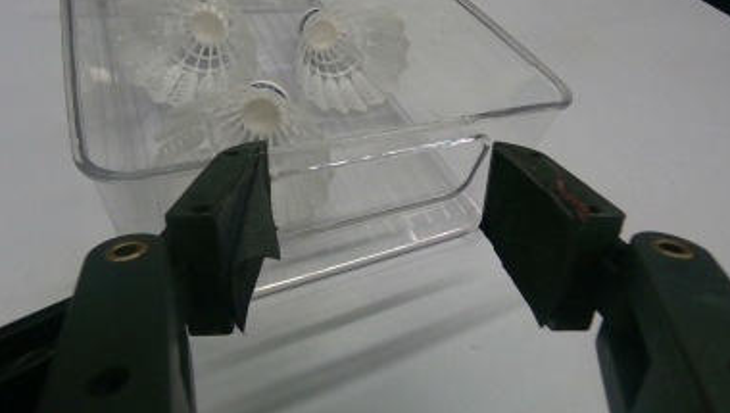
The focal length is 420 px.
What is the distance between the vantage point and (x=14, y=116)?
195 millimetres

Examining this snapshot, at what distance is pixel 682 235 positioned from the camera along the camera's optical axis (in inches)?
9.21

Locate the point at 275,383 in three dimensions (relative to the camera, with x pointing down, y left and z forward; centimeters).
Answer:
(6.0, 3.0, 14.1)

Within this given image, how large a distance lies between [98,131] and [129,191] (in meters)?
0.13

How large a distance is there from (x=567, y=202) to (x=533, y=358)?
4.25 inches

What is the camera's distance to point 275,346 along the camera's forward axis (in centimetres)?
14.9

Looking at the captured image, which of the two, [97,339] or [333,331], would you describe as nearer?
[97,339]

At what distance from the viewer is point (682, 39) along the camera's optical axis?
438 millimetres

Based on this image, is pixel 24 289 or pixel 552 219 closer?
pixel 552 219

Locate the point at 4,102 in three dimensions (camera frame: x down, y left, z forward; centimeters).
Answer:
(-5.1, 17.7, 20.0)

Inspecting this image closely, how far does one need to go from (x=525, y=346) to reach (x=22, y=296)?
18.8cm

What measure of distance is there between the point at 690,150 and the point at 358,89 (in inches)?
9.52

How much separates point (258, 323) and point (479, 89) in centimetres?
22.3

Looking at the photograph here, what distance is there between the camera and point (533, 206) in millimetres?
90

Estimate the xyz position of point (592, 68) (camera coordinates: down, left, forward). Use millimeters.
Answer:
(-117, -193, 352)

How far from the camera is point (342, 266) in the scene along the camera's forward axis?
0.17 metres

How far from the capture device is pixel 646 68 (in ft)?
1.23

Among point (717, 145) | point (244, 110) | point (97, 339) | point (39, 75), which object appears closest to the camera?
point (97, 339)

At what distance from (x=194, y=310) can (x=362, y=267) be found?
10.3cm

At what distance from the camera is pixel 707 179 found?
0.28 m

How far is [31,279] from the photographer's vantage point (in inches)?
5.86

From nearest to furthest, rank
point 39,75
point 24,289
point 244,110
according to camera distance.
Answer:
point 24,289
point 244,110
point 39,75

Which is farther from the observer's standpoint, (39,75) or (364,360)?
(39,75)
